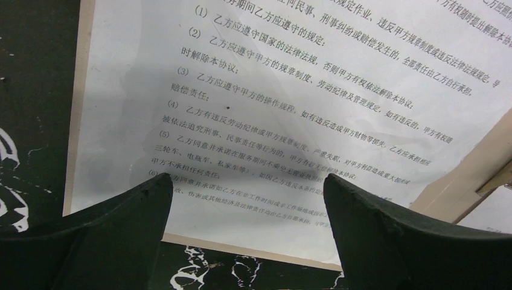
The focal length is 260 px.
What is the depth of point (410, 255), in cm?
6.9
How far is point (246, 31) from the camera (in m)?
0.11
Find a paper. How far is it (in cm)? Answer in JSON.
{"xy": [256, 95], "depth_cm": 12.9}
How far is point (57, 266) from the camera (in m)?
0.06
